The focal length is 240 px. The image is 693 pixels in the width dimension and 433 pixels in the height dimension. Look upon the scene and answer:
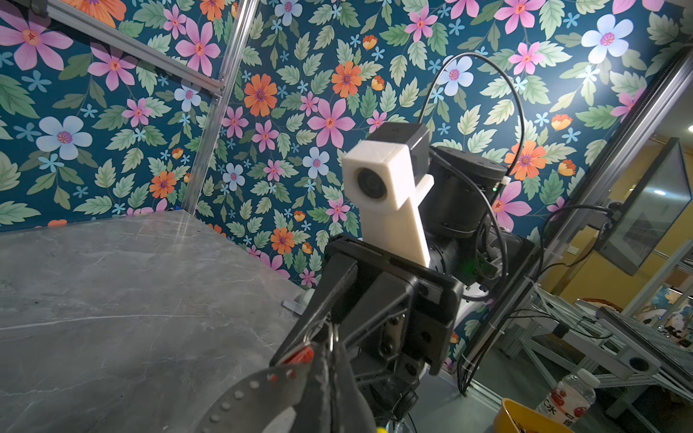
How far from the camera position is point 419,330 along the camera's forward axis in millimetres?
154

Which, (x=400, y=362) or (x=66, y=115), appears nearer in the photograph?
(x=400, y=362)

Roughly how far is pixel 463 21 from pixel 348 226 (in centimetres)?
56.3

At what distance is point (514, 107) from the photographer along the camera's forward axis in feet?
1.914

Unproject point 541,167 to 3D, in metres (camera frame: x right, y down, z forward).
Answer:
(0.509, -0.117, 0.588)

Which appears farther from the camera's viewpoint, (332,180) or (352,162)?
(332,180)

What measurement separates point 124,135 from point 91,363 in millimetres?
493

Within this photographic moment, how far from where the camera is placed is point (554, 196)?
1.937 feet

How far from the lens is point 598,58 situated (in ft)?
1.728

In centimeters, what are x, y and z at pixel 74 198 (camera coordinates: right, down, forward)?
(-59.8, -4.4, 56.2)

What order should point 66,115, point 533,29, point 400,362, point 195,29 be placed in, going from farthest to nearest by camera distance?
point 195,29, point 533,29, point 66,115, point 400,362

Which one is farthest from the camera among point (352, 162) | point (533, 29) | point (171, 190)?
point (171, 190)

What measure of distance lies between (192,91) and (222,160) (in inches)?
8.09

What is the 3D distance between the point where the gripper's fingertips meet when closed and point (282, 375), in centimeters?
3.2

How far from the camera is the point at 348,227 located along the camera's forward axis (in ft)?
2.459

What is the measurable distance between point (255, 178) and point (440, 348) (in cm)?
76.3

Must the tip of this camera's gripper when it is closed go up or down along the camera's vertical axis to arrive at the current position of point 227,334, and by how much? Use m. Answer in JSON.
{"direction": "down", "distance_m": 0.167}

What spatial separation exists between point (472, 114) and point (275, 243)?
67.0 cm

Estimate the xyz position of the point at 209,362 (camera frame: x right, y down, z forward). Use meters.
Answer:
(-0.214, 0.235, 0.424)

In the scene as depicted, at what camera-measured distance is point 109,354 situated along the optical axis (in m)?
0.365

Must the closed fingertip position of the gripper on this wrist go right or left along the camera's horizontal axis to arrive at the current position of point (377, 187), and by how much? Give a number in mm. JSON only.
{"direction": "right", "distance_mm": 25}

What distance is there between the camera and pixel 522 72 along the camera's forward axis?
1.861ft

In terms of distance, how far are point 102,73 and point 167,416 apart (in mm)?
626

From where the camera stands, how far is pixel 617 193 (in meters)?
0.543

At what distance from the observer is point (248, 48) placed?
0.751 m

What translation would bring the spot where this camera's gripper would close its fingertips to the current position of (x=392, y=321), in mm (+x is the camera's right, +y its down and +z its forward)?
(37, 7, 53)

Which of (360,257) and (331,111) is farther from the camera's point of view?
(331,111)
